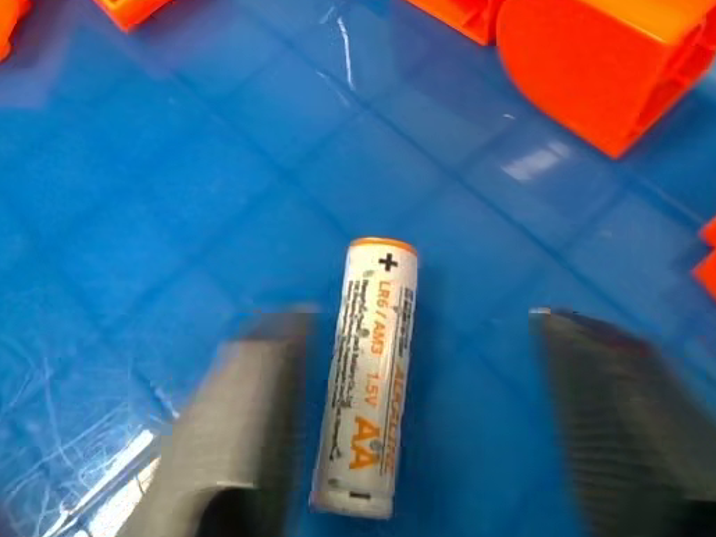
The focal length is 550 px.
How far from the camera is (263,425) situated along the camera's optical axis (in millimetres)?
67

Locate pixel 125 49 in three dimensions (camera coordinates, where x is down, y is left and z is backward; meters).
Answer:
(-0.063, 0.067, -0.158)

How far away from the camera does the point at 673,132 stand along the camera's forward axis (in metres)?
0.131

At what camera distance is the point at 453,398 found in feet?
0.366

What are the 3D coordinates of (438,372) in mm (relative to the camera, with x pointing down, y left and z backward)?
(22, -17, -114)

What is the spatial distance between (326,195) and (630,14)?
0.235 feet

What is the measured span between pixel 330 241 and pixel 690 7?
0.271 ft

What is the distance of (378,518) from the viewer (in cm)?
10.3

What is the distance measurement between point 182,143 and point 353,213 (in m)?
0.050

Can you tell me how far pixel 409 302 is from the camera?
4.29 inches

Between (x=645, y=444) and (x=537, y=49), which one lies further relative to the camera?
(x=537, y=49)

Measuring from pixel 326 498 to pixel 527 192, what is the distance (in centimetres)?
8.1

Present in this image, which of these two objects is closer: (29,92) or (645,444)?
(645,444)

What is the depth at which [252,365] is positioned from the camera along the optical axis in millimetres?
77

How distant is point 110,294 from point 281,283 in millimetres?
40

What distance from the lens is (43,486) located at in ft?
0.356

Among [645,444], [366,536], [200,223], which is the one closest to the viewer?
[645,444]

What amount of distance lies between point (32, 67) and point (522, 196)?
14.1 cm

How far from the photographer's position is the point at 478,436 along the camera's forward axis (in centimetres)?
10.8

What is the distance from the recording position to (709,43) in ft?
0.386

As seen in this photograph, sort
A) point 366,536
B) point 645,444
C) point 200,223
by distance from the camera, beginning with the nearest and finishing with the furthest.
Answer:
point 645,444 → point 366,536 → point 200,223

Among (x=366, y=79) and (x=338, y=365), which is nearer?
(x=338, y=365)

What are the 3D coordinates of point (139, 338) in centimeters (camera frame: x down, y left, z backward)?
(1.6, 4.9, -12.1)
